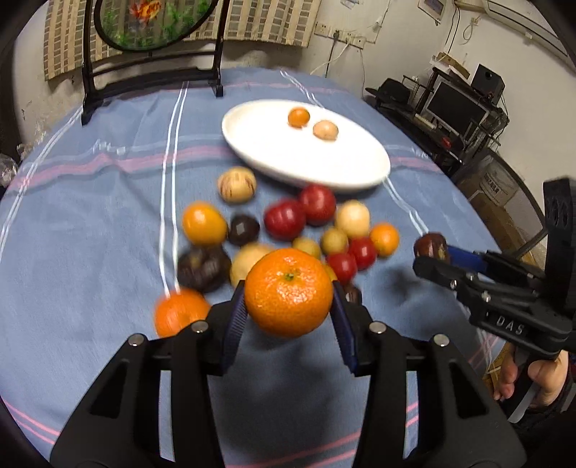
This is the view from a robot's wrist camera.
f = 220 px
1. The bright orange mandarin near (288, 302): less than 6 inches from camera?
Yes.
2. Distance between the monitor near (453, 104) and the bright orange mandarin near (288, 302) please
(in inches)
~64.0 inches.
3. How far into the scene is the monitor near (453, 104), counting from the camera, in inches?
~38.0 inches.
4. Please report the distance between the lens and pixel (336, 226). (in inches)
~8.9 inches.
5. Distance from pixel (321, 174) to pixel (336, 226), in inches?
~3.6 inches.
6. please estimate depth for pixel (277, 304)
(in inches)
~3.6 inches.
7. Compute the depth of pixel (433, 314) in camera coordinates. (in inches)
~7.4 inches.
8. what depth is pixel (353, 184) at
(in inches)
~9.1 inches.
